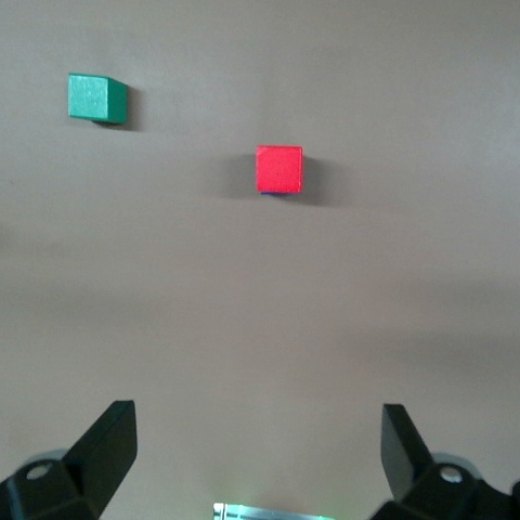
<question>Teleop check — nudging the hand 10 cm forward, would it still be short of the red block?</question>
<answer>Yes</answer>
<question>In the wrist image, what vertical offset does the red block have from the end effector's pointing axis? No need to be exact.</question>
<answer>Up 13 cm</answer>
